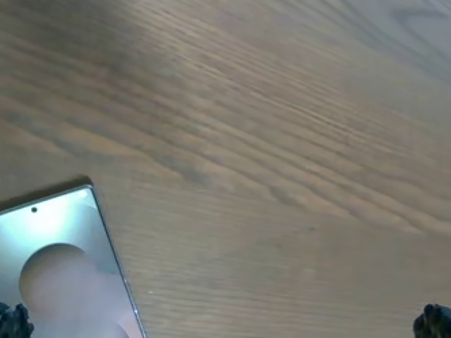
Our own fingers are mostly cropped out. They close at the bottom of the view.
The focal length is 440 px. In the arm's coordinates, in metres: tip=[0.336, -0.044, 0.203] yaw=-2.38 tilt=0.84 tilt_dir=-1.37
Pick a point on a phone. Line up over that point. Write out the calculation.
Phone: at (48, 261)
Spot straight below the gripper: (44, 292)
Error right in the image: about 0.000 m
Error up in the image: about 0.019 m
Image right, in the arm's axes = (cos(yaw), sin(yaw)) = (cos(-2.38), sin(-2.38)) = (-0.724, -0.690)
Image up, in the arm's axes = (-sin(yaw), cos(yaw)) = (0.690, -0.724)
Move = error right * image right + error up * image up = 0.000 * (-0.724, -0.690) + 0.019 * (0.690, -0.724) = (0.013, -0.014) m
Target = tip + move = (0.336, -0.044) + (0.013, -0.014) = (0.349, -0.058) m
Length of the move = sqrt(0.013^2 + (-0.014)^2) = 0.019 m
Lined up before moving (within 0.02 m)? 0.019 < 0.02, so yes
